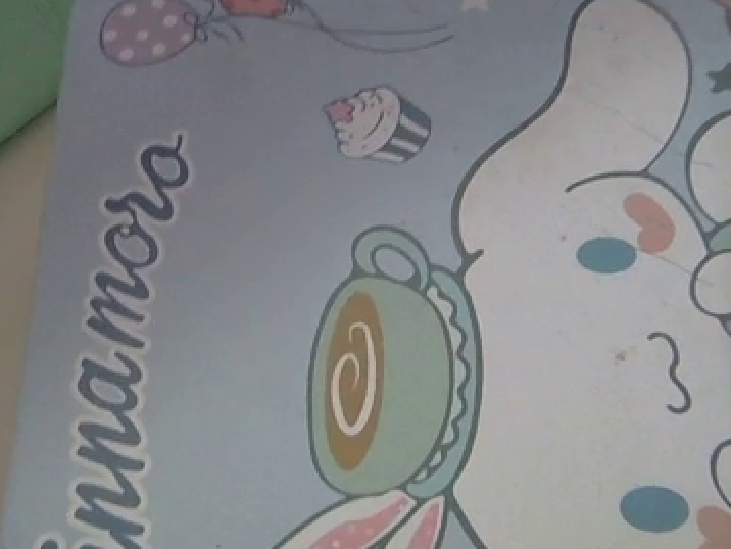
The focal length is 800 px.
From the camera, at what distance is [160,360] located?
11.0 cm

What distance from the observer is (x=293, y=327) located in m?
0.111

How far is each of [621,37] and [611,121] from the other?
0.055ft

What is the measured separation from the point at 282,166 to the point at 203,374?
0.034 meters

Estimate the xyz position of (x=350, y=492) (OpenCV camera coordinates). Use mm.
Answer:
(-2, 28, 102)

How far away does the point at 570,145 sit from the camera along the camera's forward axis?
12.2 centimetres

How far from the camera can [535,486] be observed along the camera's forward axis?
0.101m

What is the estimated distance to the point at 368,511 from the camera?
0.330 feet

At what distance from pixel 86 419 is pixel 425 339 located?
0.047 m

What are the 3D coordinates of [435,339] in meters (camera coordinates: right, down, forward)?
(0.009, 0.009, 0.110)

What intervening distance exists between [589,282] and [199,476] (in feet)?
0.193

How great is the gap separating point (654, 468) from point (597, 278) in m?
0.026

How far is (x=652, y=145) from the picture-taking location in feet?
0.400

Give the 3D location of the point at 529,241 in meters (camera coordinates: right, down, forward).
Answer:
(0.023, -0.005, 0.116)

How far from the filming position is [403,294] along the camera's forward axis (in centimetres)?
11.3

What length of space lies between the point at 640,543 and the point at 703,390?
0.022m

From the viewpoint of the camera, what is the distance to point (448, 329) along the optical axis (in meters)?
0.110

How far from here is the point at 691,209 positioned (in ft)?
0.384
